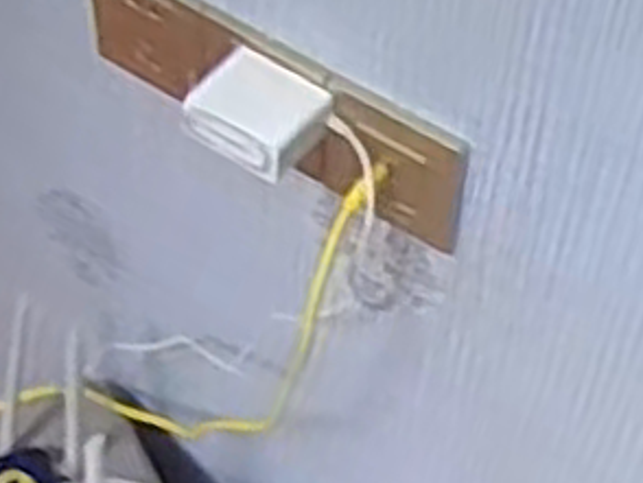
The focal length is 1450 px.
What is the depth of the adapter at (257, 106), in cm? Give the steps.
Edge pixels: (202, 78), (313, 144)
Real size: about 7.0 cm
Size in pixels = sqrt((313 - 202)^2 + (144 - 78)^2) = 129 px
Depth = focal length * real size / size in pixels = 1450 * 7.0 / 129 = 78.7 cm
